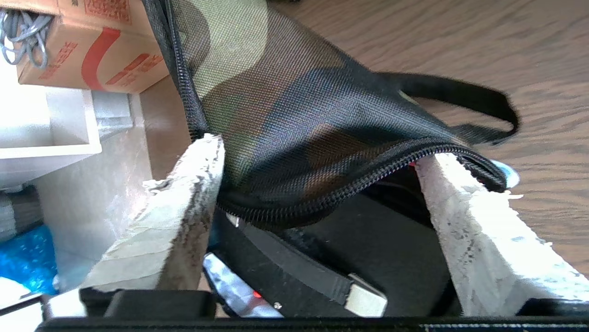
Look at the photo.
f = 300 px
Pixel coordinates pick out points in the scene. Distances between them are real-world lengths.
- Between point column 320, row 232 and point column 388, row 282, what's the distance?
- 2.8 inches
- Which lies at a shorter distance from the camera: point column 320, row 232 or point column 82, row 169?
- Point column 320, row 232
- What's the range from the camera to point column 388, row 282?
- 9.5 inches
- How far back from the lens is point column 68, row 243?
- 52.0 inches
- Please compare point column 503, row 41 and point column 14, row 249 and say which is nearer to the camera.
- Point column 503, row 41
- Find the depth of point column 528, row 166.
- 11.5 inches
